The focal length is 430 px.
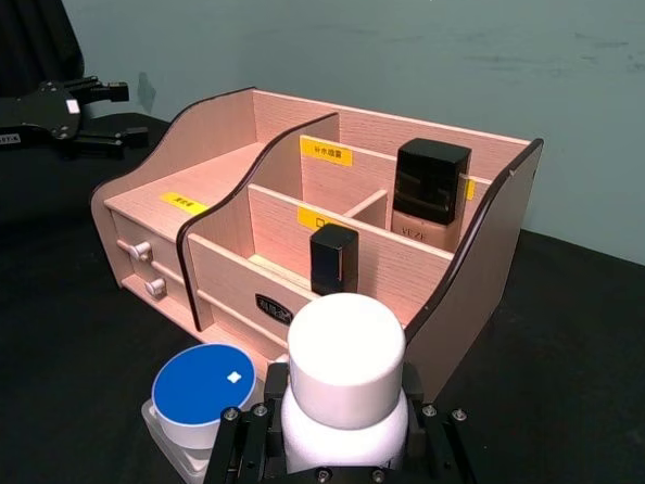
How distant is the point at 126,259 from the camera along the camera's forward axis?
0.37 m

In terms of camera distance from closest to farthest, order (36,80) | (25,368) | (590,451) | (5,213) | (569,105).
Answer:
(590,451)
(25,368)
(569,105)
(5,213)
(36,80)

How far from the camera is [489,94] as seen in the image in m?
0.43

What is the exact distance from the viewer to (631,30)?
34.1 cm

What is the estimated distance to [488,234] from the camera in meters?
0.24

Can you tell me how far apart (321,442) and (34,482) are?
212mm

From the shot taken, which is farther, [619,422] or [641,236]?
[641,236]

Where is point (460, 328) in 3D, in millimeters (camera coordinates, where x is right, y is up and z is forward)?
(85, -53, 263)

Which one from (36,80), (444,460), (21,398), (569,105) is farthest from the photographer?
(36,80)

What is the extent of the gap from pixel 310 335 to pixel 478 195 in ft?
0.60

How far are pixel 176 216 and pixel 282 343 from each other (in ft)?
0.43

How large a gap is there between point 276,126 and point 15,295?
0.926 feet

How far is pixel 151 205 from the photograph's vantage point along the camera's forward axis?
13.10 inches

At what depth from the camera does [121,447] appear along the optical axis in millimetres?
250

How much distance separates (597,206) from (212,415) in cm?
40.0

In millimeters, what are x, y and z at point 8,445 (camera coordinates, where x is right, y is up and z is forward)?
(-189, -122, 253)

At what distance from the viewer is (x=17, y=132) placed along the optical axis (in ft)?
1.18

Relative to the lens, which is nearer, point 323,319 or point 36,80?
point 323,319

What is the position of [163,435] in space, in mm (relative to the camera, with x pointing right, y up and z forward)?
(-82, -101, 219)

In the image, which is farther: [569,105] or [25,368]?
[569,105]

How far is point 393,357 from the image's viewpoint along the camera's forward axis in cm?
11.5

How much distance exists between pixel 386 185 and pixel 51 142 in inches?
11.26

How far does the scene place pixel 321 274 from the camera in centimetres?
22.3
